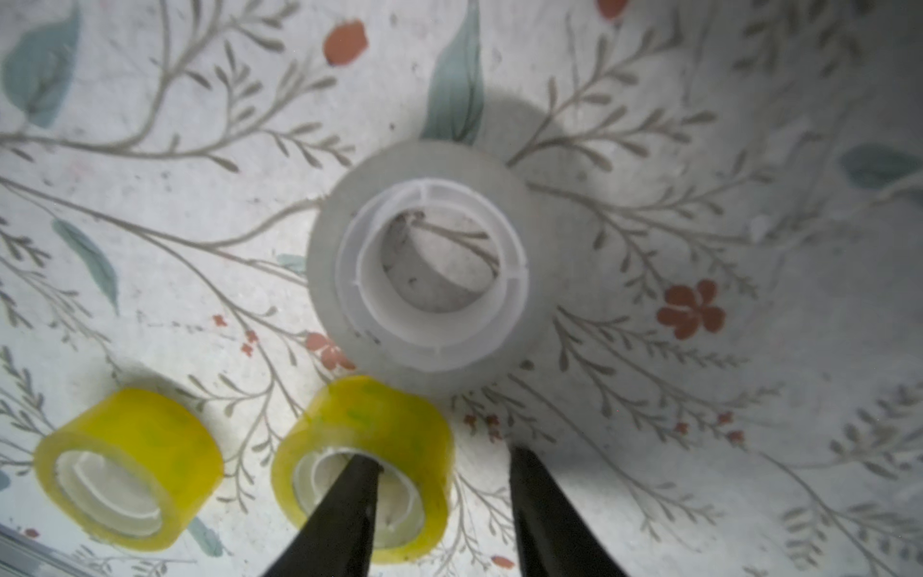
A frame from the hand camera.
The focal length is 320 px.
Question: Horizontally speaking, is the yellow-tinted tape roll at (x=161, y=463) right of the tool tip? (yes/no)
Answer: no

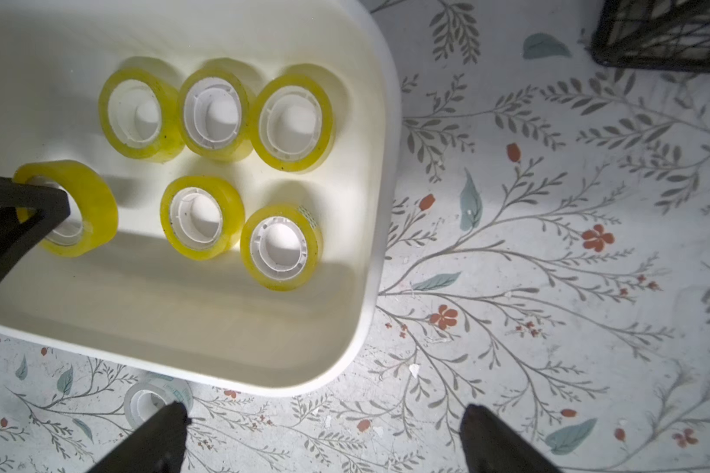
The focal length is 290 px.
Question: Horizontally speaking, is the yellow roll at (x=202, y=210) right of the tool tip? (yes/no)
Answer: no

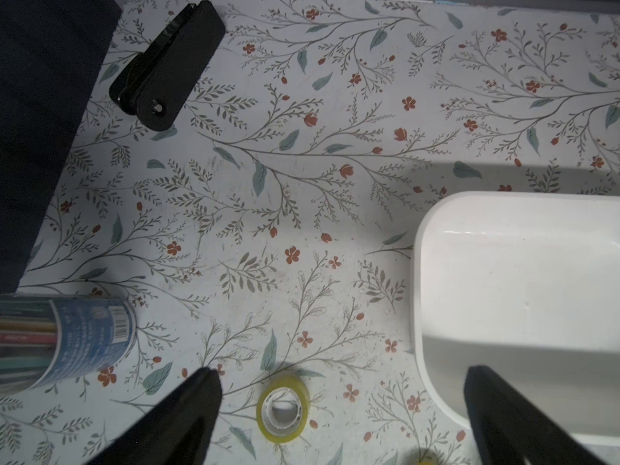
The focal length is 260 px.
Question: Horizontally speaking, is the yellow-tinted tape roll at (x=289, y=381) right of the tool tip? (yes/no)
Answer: no

